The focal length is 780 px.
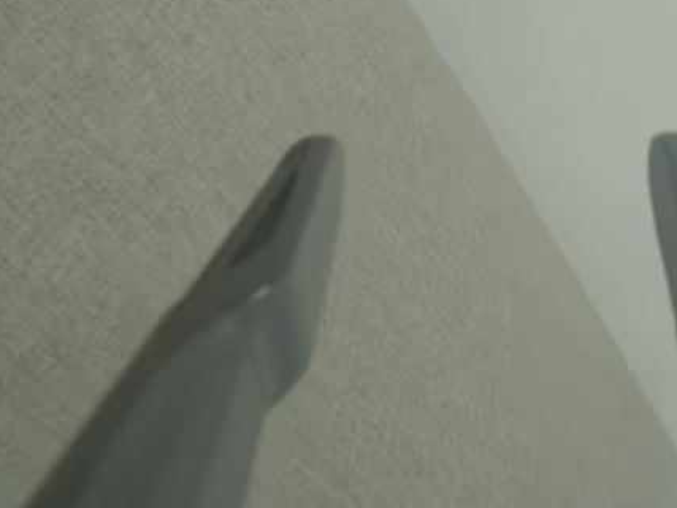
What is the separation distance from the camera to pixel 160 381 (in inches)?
3.12

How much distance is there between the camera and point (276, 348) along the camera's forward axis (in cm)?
8.9

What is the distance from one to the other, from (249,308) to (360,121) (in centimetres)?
26.6

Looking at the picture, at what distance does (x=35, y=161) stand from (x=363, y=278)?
0.133 meters

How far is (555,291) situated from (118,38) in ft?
1.069

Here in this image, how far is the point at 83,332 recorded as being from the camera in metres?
0.215

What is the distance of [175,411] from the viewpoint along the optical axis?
3.03 inches

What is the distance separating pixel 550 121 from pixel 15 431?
0.551 meters

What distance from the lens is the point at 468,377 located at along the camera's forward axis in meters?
0.358

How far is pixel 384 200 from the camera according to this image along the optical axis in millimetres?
339

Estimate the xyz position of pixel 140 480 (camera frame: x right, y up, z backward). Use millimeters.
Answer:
(-16, -18, -72)

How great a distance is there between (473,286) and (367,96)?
0.107m

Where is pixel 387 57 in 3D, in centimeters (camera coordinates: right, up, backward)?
(2.2, 9.7, -38.6)

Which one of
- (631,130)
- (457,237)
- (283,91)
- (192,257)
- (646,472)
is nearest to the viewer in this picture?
(192,257)

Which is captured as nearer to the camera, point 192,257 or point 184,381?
point 184,381

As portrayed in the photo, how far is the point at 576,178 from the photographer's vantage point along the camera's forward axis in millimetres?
698

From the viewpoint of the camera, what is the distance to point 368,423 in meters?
0.291

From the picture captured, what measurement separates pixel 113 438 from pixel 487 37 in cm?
60.2

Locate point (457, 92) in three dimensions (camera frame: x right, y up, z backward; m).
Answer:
(0.068, 0.095, -0.455)

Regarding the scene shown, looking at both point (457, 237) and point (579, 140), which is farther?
point (579, 140)

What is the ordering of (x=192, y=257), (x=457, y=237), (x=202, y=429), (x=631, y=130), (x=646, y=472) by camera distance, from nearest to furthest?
(x=202, y=429), (x=192, y=257), (x=457, y=237), (x=646, y=472), (x=631, y=130)

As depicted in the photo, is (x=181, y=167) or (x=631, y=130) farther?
(x=631, y=130)

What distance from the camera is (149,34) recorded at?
0.833 feet
